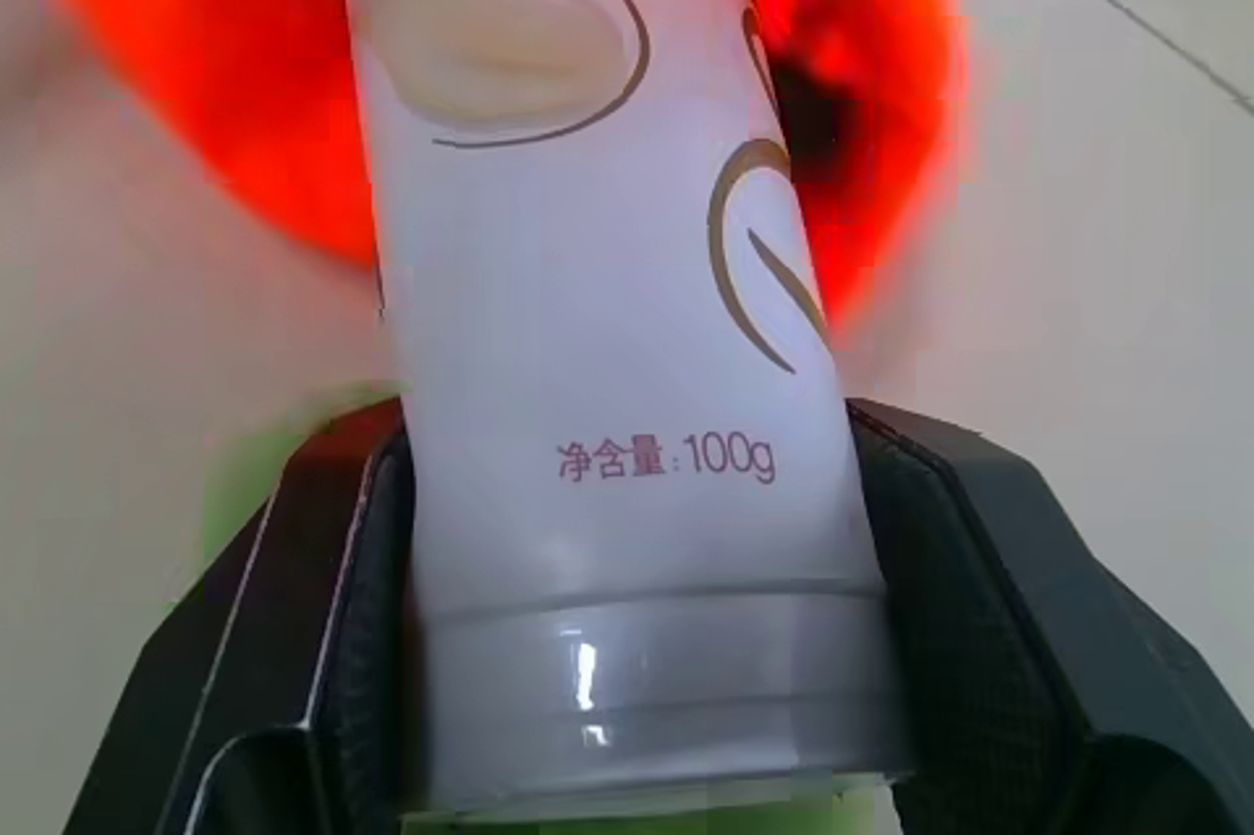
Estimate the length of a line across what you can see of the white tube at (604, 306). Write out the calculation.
True size ≈ 3.7 cm
Edges: (391, 328), (813, 285)
Apparent size = √((813 − 391)² + (328 − 285)²) = 424 px
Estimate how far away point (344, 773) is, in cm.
6.2
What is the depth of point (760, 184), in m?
0.093
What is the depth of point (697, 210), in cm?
8.8
